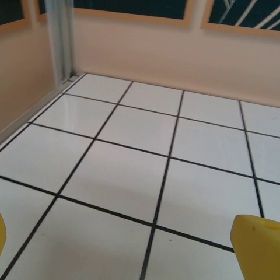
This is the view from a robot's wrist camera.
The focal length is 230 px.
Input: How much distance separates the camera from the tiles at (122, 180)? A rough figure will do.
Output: Looks like 26 cm.
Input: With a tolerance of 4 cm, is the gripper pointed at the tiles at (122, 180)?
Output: no
